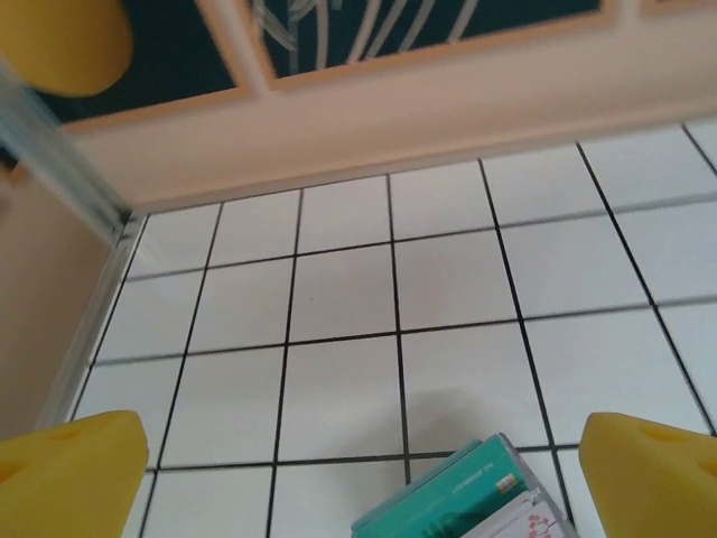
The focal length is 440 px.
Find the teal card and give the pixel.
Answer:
[454, 502]

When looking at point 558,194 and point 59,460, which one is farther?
point 558,194

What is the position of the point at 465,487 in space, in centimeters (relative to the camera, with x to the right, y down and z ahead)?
(5.8, 11.5, 23.6)

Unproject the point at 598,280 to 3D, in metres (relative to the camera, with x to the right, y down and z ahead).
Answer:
(0.198, 0.007, 0.360)

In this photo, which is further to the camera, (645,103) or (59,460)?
(645,103)

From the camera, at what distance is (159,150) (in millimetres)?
517

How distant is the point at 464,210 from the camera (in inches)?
17.20

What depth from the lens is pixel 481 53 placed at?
0.422 m

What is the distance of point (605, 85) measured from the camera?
444 millimetres

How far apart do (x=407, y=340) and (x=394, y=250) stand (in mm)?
97

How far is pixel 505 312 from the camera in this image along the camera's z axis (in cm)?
36.3

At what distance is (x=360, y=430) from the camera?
0.333 meters

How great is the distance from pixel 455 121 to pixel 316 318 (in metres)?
0.263

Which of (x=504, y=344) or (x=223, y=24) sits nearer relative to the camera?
(x=504, y=344)

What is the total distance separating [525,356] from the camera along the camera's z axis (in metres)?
0.338

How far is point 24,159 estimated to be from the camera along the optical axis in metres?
0.471

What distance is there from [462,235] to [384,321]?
11.3 cm

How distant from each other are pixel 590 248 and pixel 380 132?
0.249m
